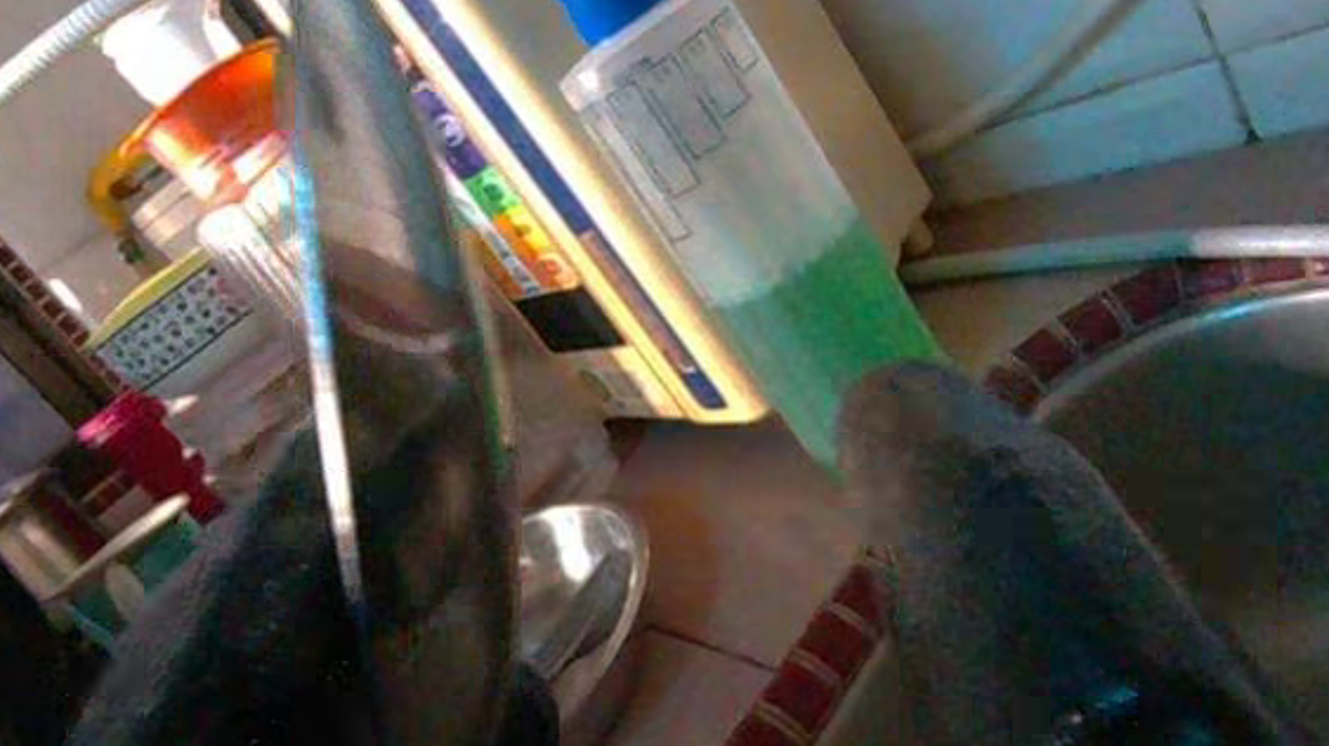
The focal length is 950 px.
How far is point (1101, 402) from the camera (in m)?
0.33
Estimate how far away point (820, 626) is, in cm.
29.3
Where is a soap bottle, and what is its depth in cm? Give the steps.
Pixel: (678, 95)
Edges: (652, 224), (804, 123)
Apparent size = √((804 − 652)² + (224 − 123)²) = 182 px
True size ≈ 5.8 cm
Distance from the camera = focal length × true size ÷ apparent size = 950 × 5.8 ÷ 182 = 30.3 cm
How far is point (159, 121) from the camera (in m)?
0.39
